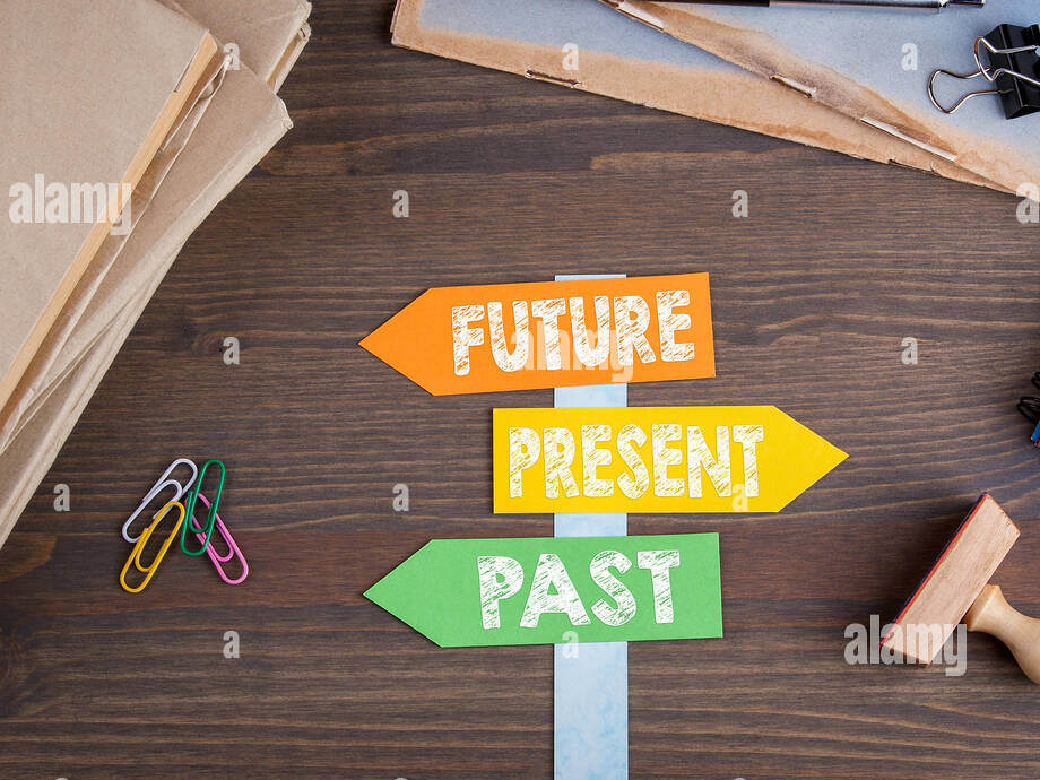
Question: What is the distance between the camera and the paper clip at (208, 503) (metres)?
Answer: 0.356 metres

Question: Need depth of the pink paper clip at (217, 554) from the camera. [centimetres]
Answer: 35.6 centimetres

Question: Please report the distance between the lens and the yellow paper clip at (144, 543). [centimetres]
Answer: 35.5 centimetres

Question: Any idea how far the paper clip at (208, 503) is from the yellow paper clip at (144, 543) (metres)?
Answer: 0.022 metres

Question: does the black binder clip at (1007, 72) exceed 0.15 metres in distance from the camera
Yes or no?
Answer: yes

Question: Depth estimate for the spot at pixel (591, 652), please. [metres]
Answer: 0.351 metres

